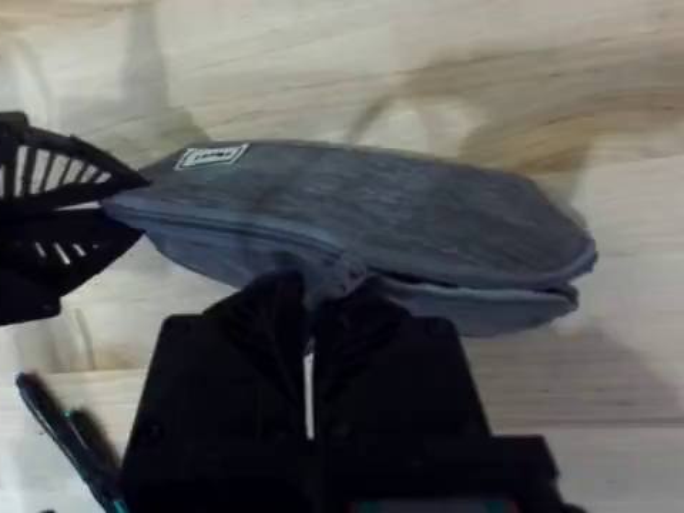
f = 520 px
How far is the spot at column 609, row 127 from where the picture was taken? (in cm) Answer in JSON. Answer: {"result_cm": 26.3}
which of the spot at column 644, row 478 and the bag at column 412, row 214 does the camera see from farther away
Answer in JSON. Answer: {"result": "spot at column 644, row 478"}
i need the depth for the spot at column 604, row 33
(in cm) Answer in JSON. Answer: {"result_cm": 25.7}
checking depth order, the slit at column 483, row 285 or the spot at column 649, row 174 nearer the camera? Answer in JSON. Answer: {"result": "slit at column 483, row 285"}
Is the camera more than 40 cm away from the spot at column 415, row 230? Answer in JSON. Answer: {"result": false}
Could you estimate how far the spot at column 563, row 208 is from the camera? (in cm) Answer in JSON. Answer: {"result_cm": 27.3}
